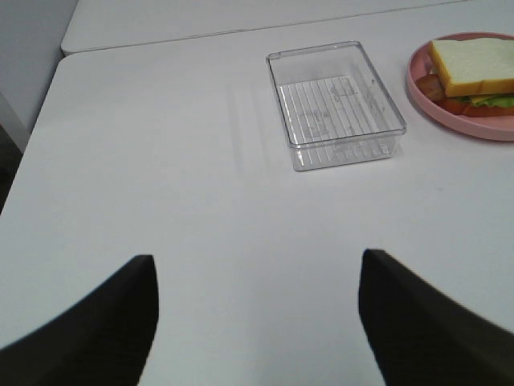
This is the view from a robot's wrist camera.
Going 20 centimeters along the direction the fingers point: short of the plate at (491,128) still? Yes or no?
Yes
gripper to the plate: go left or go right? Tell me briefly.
I'd say right.
